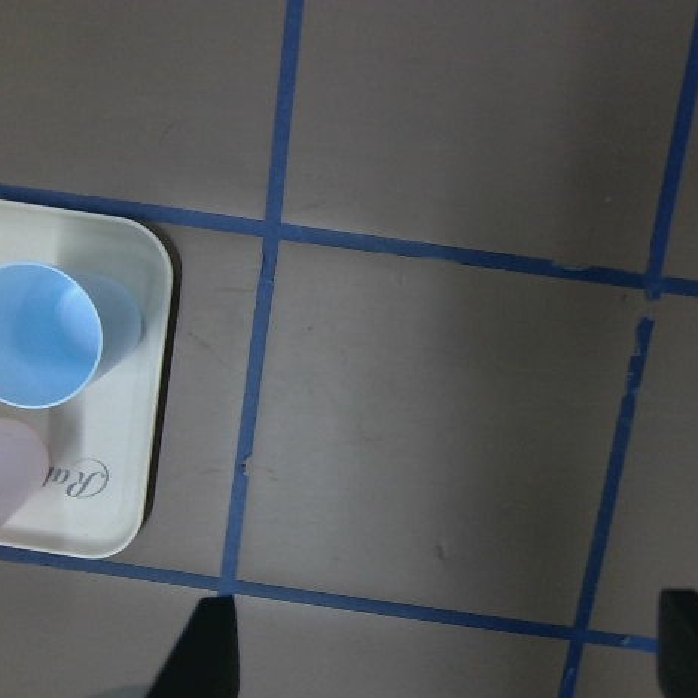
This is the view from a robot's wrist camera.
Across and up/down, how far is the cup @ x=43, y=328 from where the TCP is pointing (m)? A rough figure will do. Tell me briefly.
Roughly 0.22 m left and 0.05 m up.
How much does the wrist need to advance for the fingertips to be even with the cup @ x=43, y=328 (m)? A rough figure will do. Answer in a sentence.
I'd say 0.26 m.
